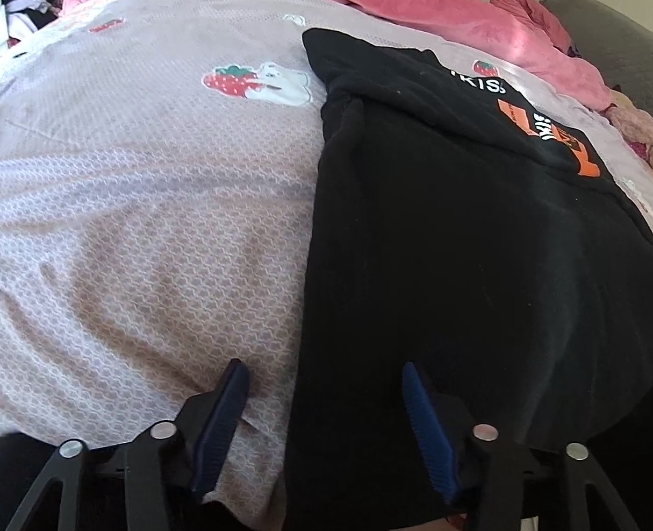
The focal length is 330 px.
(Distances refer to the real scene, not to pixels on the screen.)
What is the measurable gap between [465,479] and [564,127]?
0.507 meters

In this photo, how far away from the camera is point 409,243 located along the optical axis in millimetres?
146

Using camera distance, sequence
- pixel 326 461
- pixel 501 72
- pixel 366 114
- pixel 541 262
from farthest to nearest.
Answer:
1. pixel 501 72
2. pixel 366 114
3. pixel 541 262
4. pixel 326 461

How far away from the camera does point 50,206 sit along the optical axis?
4.80 inches

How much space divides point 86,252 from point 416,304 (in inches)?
5.56

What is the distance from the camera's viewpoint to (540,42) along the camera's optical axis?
1.583 ft

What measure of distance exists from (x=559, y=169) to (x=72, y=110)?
446 millimetres

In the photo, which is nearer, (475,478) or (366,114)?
(475,478)

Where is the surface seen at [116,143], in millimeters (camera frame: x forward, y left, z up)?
(158, 124, 75)

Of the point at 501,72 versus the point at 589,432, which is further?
the point at 501,72

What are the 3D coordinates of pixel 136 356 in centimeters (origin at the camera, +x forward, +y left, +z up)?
(10.0, 6.8, -3.1)

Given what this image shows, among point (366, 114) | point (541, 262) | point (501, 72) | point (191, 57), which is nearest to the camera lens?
point (541, 262)

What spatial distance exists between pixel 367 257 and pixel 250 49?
28.4 cm

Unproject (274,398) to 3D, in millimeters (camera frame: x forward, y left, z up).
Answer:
(111, 19, -47)

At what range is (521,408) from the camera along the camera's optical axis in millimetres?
119

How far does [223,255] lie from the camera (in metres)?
0.130

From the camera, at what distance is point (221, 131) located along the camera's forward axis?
180 millimetres

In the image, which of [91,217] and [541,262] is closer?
[91,217]

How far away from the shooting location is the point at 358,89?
8.70 inches

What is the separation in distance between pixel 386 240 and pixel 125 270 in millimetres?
111

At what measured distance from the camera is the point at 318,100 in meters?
0.241

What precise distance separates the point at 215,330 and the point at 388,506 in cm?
9.4

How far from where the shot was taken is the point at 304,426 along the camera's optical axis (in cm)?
10.4
